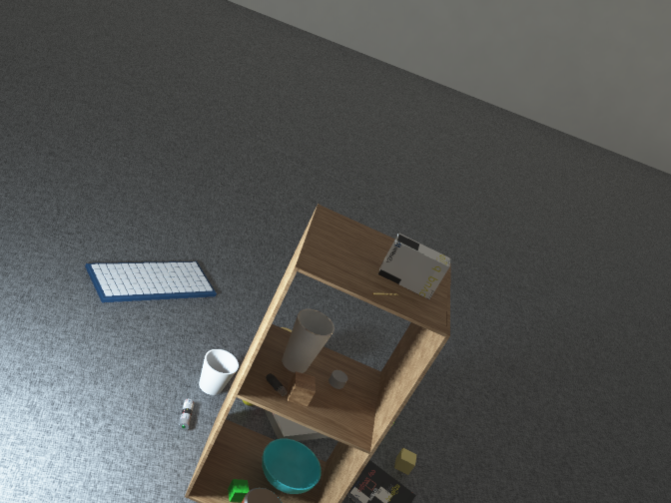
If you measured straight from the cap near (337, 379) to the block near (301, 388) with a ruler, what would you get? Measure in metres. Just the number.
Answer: 0.11
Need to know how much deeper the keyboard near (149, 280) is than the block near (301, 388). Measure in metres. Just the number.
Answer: 0.55
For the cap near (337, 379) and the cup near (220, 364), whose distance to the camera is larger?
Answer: cup
